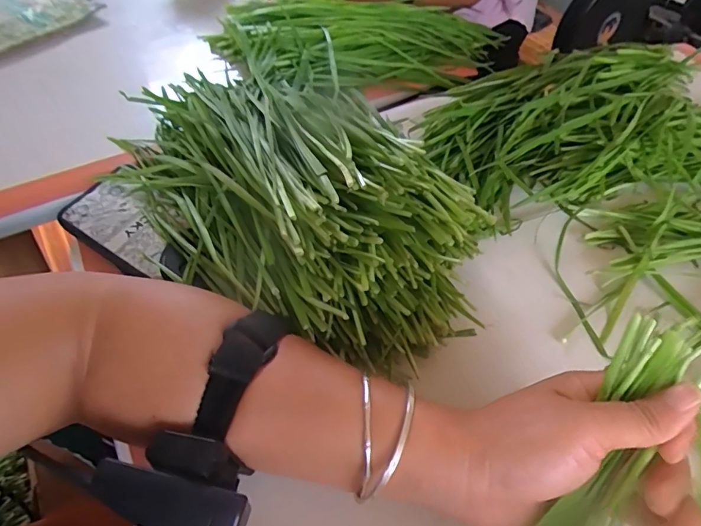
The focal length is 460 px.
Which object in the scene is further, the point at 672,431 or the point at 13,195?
the point at 13,195

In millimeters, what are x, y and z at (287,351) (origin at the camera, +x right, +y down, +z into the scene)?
(-33, 47, 246)

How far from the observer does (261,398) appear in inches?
9.00

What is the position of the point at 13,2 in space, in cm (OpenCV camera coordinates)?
(-41.5, -32.2, 57.3)

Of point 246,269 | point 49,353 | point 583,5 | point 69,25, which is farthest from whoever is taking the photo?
point 583,5

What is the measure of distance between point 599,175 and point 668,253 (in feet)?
0.280

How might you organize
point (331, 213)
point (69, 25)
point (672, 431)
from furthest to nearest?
point (69, 25) > point (331, 213) > point (672, 431)

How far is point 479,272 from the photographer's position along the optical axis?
366 mm

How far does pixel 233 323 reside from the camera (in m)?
0.245

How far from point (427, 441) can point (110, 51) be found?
21.02 inches

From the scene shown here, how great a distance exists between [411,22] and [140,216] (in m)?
0.408

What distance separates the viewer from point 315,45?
494 mm

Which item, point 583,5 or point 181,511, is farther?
point 583,5

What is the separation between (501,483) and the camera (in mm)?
205

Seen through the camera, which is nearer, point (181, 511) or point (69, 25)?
point (181, 511)

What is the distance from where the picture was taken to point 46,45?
510 mm

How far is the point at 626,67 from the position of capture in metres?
0.454

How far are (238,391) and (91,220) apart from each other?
223 mm

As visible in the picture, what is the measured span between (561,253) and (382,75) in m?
0.291

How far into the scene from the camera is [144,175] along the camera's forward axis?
38.6 centimetres

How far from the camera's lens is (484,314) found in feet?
1.114

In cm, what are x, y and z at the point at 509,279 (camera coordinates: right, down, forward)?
(12.5, 1.3, 36.5)

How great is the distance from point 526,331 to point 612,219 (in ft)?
0.491
